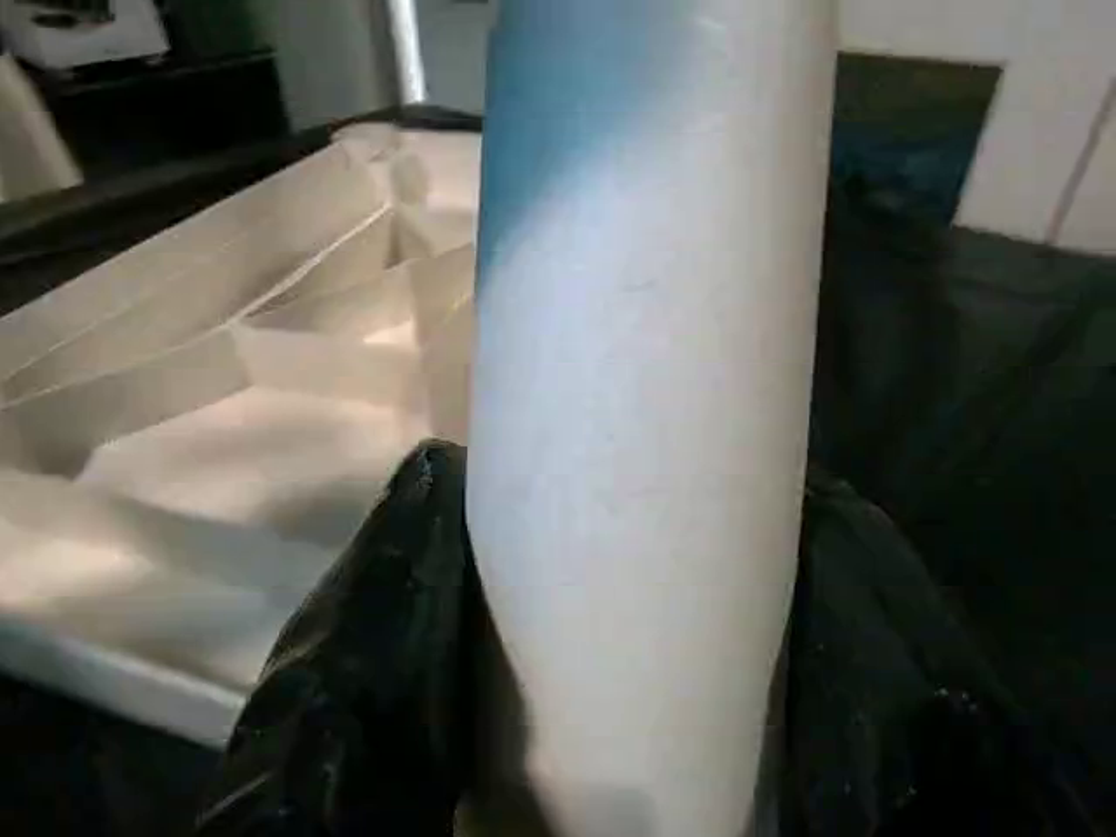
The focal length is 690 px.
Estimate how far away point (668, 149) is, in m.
0.066
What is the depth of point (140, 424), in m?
0.302
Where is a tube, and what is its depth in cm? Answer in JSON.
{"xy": [656, 140], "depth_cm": 6.6}
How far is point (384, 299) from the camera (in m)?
0.363
